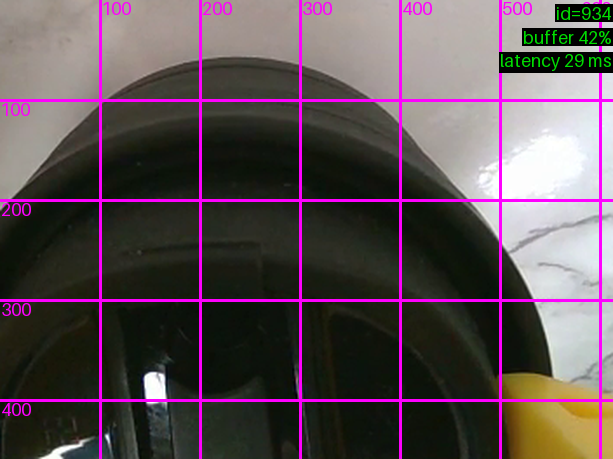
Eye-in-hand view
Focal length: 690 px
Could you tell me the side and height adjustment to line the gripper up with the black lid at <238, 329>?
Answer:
0.0 inches right and 0.5 inches up should do it.
